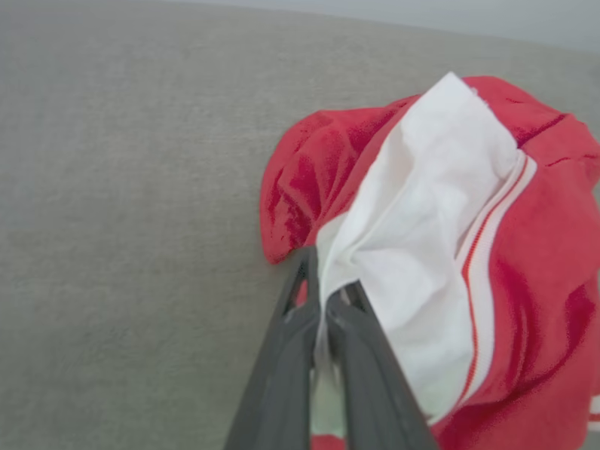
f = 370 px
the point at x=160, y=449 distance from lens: 19 centimeters
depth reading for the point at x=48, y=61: 30 centimeters
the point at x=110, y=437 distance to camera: 19 centimeters
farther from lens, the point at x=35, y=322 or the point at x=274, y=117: The point at x=274, y=117
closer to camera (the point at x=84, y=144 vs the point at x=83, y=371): The point at x=83, y=371
